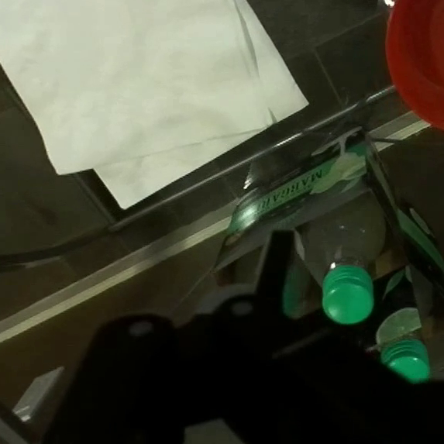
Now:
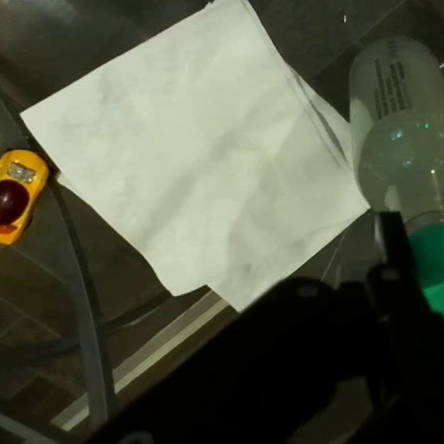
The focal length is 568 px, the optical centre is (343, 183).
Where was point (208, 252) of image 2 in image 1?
[104, 135]
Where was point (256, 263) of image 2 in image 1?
[150, 157]
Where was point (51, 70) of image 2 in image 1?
out of view
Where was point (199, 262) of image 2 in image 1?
[92, 143]
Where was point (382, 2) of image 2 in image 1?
[343, 14]
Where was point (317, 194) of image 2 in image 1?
[222, 98]
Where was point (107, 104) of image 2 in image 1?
out of view
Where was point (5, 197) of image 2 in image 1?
out of view
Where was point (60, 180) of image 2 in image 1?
out of view
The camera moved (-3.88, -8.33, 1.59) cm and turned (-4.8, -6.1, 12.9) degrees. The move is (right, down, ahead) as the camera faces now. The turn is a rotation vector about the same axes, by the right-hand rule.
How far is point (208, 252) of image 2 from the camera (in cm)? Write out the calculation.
In image 1: (104, 135)
Lens distortion: small
Without the rotation = (104, 135) rotated by (4.8, 6.1, -12.9) degrees = (161, 136)
Shift in y = 136 - 252 = -116 px
Pixels from centre = 136 - 183 = -47 px
Depth = (focal length * move down - pixels from centre * move ahead) / shift = (568 * (-8.33) - (-47) * 1.59) / (-116) = (-4731.44 - (-74.73)) / (-116) = -4656.71 / (-116) = 40.1 cm
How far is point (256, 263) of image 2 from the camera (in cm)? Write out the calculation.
In image 1: (150, 157)
Lens distortion: small
Without the rotation = (150, 157) rotated by (4.8, 6.1, -12.9) degrees = (208, 147)
Shift in y = 147 - 263 = -116 px
Pixels from centre = 147 - 183 = -36 px
Depth = (focal length * move down - pixels from centre * move ahead) / shift = (568 * (-8.33) - (-36) * 1.59) / (-116) = (-4731.44 - (-57.24)) / (-116) = -4674.2 / (-116) = 40.3 cm
